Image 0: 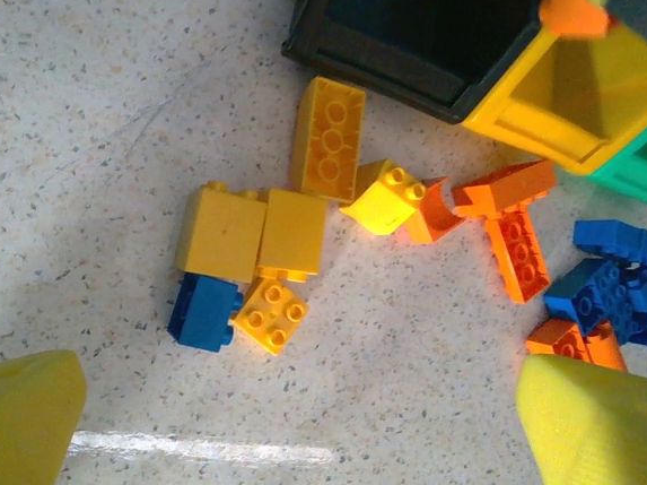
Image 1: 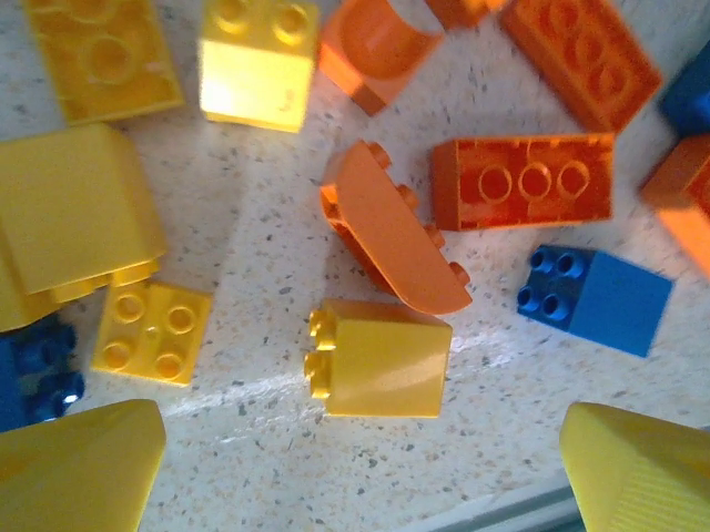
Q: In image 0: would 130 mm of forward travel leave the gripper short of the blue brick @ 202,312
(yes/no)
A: no
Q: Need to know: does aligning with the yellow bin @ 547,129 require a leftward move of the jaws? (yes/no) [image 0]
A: no
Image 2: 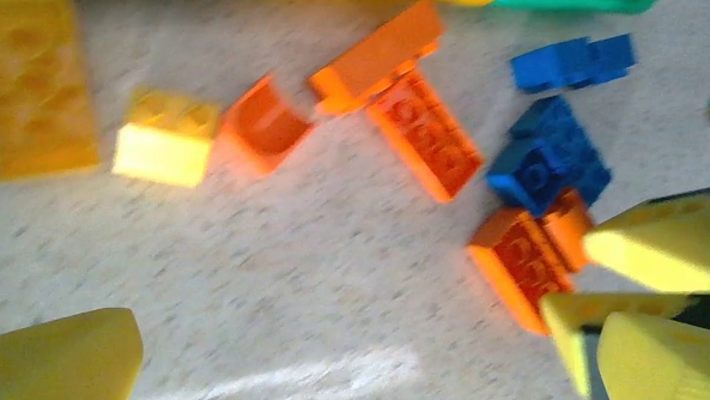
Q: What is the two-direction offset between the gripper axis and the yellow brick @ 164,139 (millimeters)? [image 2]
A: You'd go 76 mm left and 3 mm up.
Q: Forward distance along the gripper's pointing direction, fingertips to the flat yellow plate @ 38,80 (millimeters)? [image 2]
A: Approx. 88 mm.
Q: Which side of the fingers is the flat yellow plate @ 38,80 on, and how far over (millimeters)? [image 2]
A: Roughly 116 mm left for the flat yellow plate @ 38,80.
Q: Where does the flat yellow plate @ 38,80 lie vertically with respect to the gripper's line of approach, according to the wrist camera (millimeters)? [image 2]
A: Nudge it 25 mm up.
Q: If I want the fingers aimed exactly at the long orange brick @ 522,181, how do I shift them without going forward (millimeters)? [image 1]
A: About 56 mm right and 30 mm up.
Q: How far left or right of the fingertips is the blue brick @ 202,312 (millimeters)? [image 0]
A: Something like 42 mm left.
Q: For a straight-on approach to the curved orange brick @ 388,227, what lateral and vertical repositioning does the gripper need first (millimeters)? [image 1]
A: Move the gripper 8 mm right and 23 mm up.
